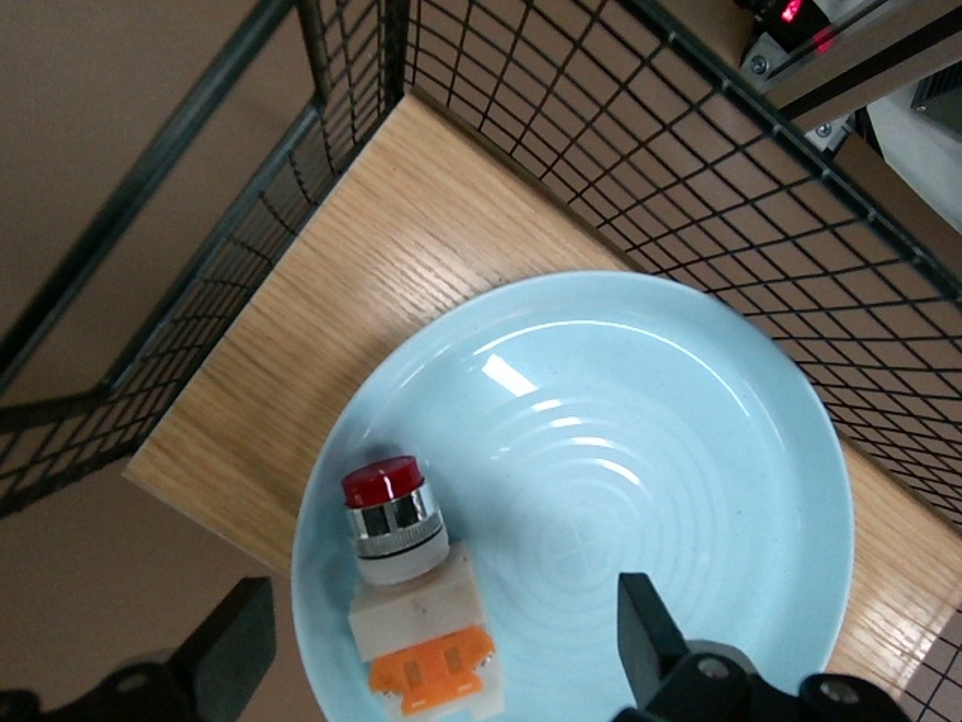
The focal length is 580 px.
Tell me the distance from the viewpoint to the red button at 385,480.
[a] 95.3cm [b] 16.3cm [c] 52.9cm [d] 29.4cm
b

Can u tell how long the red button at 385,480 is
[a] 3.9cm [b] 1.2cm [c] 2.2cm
c

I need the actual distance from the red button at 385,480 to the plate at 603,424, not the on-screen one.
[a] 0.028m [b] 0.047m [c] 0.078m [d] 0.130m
c

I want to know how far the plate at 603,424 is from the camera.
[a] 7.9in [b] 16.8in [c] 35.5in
a

